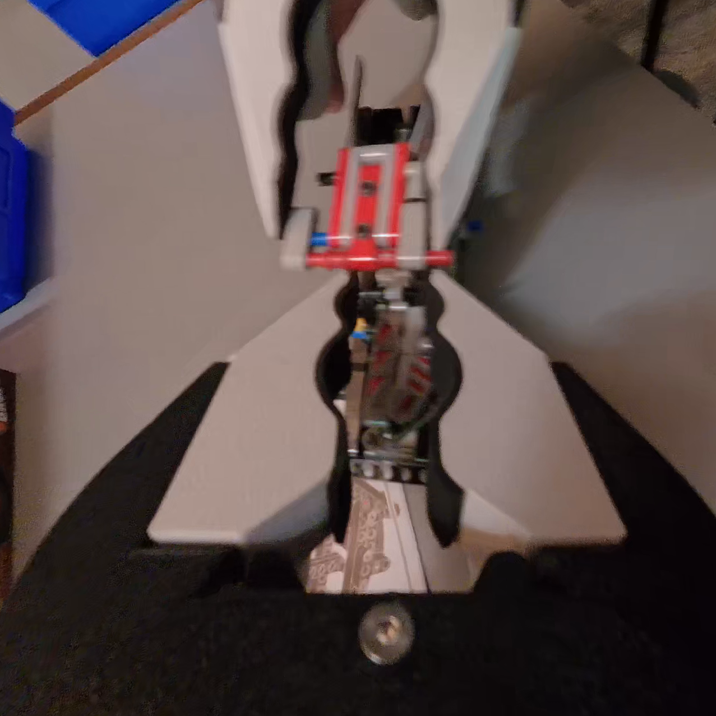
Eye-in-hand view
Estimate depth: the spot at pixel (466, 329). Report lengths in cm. 10.4
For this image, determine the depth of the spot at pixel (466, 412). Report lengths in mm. 83
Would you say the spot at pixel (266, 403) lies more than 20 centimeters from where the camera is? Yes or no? No
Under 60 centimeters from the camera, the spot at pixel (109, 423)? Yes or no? Yes
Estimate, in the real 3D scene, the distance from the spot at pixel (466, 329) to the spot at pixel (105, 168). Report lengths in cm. 39.2
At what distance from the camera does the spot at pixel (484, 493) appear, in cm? 6.9
